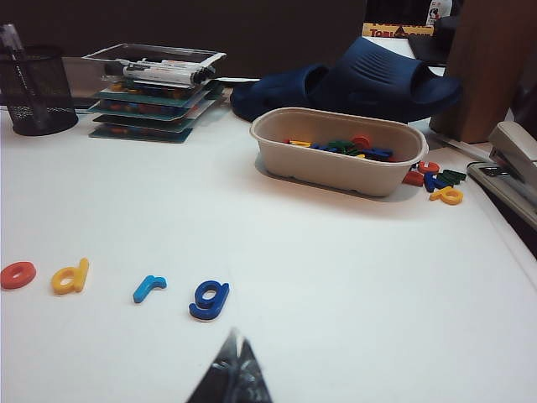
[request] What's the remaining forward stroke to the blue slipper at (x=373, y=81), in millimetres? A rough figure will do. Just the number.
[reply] 415
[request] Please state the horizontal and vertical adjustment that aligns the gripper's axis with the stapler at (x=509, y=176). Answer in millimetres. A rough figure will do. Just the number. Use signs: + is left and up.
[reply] (-262, -116)
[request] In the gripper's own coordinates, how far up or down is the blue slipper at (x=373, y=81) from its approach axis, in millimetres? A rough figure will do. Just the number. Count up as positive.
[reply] -39
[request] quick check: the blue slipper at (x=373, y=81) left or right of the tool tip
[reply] right
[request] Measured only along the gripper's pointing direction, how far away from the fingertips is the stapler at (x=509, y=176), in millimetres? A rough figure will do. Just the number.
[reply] 316
